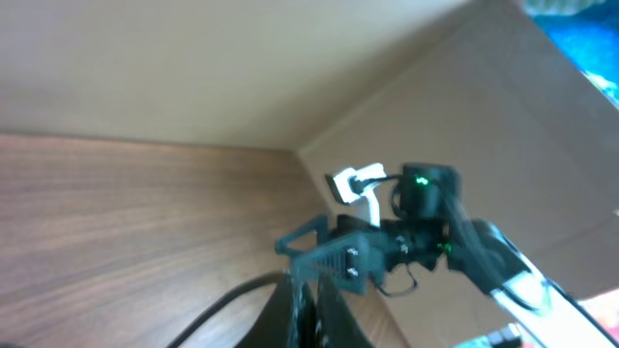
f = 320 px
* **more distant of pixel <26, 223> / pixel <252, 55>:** Pixel <252, 55>.
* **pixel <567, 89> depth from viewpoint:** 79cm.
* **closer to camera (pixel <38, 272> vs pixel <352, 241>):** Pixel <352, 241>.
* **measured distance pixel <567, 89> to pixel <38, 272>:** 111cm.
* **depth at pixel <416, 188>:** 37cm.
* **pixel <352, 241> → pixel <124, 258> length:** 35cm.
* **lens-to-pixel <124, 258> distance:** 46cm.
